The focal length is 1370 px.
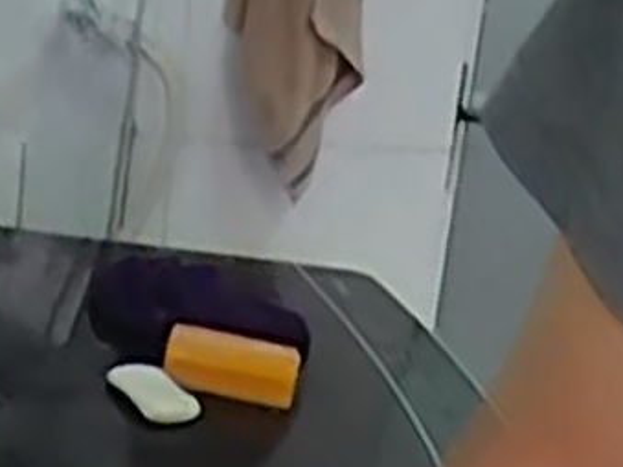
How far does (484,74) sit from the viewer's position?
5.821ft

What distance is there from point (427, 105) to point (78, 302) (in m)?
0.496

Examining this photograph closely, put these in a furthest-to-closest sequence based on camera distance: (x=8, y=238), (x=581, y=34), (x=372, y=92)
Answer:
1. (x=372, y=92)
2. (x=8, y=238)
3. (x=581, y=34)

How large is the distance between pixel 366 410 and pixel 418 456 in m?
0.098

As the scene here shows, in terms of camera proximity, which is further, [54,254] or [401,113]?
[401,113]

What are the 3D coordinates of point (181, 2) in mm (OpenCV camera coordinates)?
(-145, -256, 1514)

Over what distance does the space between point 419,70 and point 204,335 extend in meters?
0.609

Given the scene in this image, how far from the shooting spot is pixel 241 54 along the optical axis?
4.954 ft

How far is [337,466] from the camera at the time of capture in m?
1.706

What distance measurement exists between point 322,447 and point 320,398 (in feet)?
0.200

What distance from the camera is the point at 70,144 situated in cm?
152.1

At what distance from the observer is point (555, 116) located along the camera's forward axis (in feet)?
1.172

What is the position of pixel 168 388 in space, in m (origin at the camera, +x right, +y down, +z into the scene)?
(-0.114, 0.123, 1.099)

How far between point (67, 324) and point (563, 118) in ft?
4.057

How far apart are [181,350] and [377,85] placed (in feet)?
1.854

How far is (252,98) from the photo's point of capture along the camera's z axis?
4.938 feet

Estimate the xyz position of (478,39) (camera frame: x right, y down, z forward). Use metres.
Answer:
(0.216, -0.250, 1.751)

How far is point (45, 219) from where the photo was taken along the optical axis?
1.507 meters

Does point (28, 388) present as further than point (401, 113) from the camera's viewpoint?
No

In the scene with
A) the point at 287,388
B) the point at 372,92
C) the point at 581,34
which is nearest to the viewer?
the point at 581,34

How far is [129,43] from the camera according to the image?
1517 mm

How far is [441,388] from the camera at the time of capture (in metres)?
1.424

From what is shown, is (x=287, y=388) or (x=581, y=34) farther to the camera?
(x=287, y=388)
